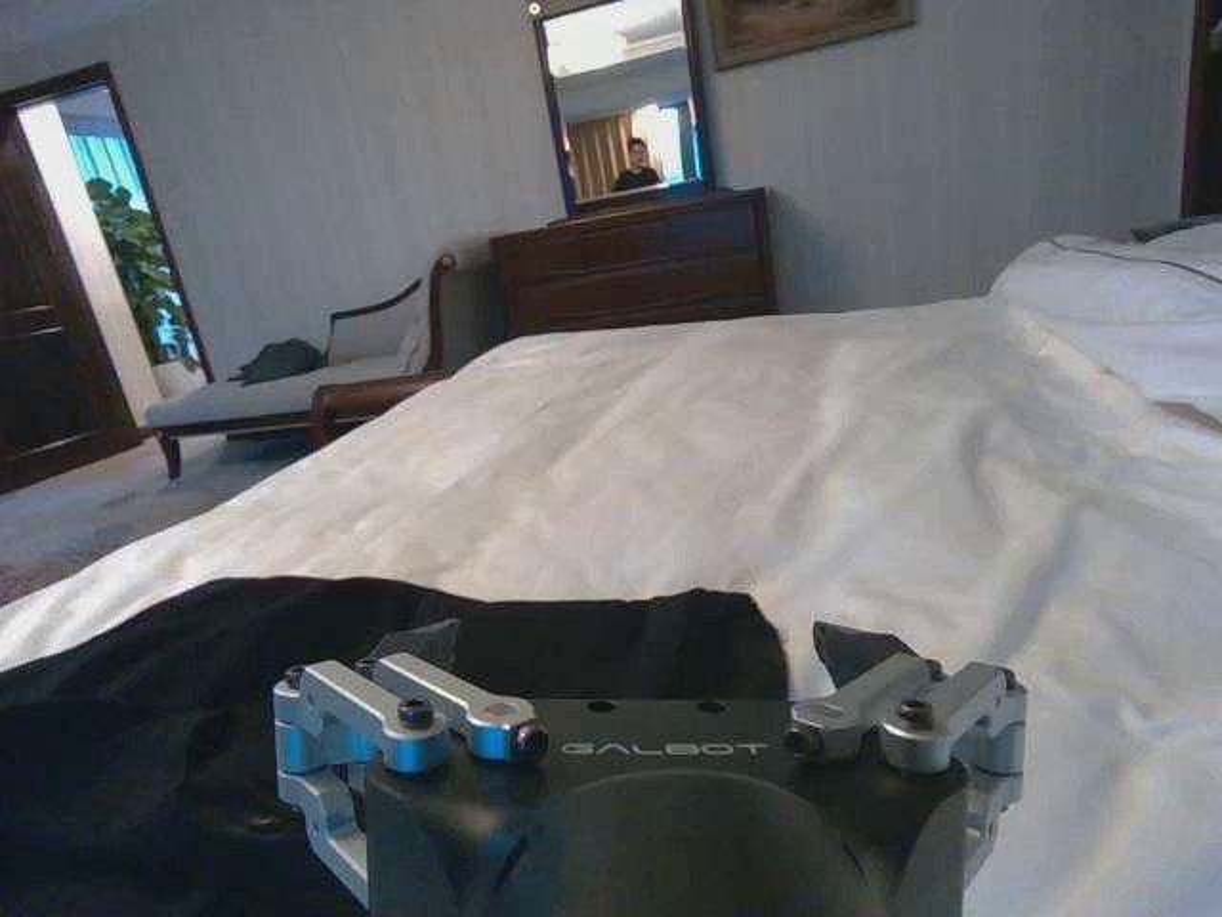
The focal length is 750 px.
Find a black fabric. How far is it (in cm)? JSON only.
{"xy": [287, 358], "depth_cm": 384.3}
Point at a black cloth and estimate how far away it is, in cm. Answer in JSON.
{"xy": [138, 746], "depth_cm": 38.9}
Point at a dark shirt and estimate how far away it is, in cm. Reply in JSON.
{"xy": [631, 180], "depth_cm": 340.0}
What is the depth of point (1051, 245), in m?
1.415
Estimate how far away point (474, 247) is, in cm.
313.1
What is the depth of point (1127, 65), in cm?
282.9
